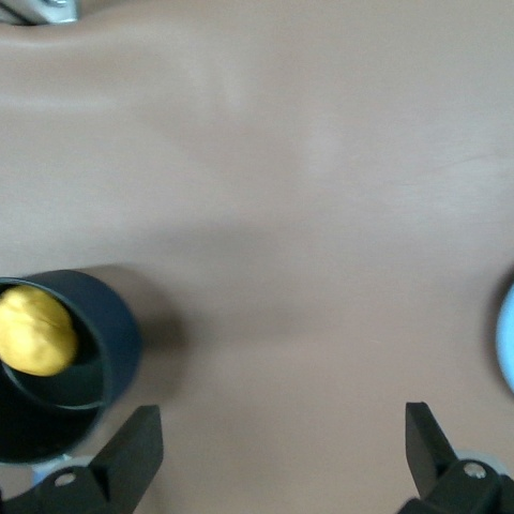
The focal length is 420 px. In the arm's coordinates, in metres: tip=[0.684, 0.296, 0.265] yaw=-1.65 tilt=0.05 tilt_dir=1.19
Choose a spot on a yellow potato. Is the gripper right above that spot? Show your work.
Yellow potato: pixel (33, 337)
Going straight down, the gripper lands at: (309, 290)
Offset right in the image ≈ -0.255 m
Offset up in the image ≈ -0.032 m
Image right, in the arm's axes = (cos(yaw), sin(yaw)) = (cos(-1.65), sin(-1.65)) = (-0.079, -0.997)
Image up, in the arm's axes = (-sin(yaw), cos(yaw)) = (0.997, -0.079)
Move = offset right × image right + offset up × image up = -0.255 × (-0.079, -0.997) + (-0.032) × (0.997, -0.079) = (-0.012, 0.257) m
Target = tip + move = (0.684, 0.296) + (-0.012, 0.257) = (0.672, 0.553) m
Distance to move = √((-0.012)² + 0.257²) = 0.257 m
Lined up (within 0.02 m)? 0.257 ≥ 0.02, so no
